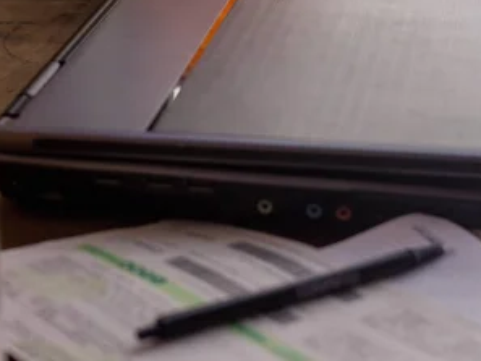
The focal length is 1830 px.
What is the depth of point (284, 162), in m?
0.847
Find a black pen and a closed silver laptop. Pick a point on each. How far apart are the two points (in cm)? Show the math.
Black pen: at (289, 293), depth ≈ 80.5 cm
Closed silver laptop: at (292, 70), depth ≈ 90.8 cm
Difference in the image plane ≈ 10.0 cm
Depth difference = 90.8 - 80.5 = 10.3 cm
Total distance = √(difference in the image plane² + depth difference²) = √(10.0² + 10.3²) = 14.4 cm
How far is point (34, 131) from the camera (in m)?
0.866
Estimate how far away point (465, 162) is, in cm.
83.7
